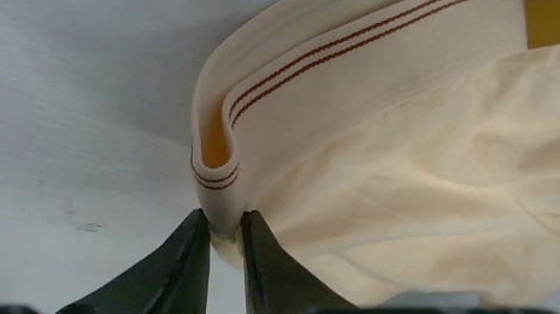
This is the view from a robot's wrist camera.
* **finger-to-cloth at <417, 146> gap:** 7.3 cm
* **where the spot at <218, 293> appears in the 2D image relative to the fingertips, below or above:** below
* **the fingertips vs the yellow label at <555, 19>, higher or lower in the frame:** lower
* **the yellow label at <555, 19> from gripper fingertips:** 11.1 cm
